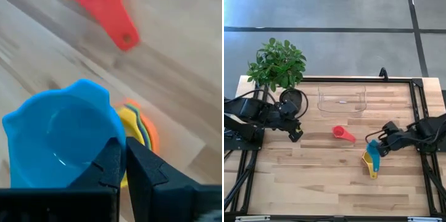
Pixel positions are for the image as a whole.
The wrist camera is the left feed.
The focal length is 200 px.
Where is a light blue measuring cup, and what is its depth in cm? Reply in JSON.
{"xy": [63, 135], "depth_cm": 12.8}
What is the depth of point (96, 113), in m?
0.119
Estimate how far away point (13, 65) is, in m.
0.341
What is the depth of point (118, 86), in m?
0.257
